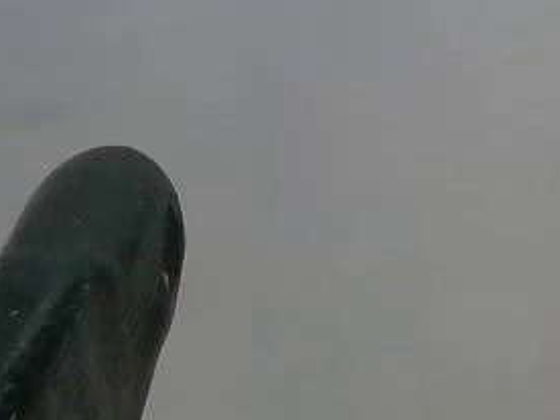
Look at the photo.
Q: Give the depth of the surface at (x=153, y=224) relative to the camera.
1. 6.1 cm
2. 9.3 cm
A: 2
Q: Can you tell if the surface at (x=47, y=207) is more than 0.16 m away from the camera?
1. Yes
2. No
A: 2
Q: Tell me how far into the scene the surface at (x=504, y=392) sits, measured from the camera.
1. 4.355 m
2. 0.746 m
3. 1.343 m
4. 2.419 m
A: 2
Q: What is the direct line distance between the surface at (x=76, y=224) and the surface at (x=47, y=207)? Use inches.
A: 0.3 in.
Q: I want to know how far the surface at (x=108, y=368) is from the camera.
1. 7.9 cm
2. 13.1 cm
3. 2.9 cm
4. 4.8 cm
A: 1
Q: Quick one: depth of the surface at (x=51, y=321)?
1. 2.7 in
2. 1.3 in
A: 1
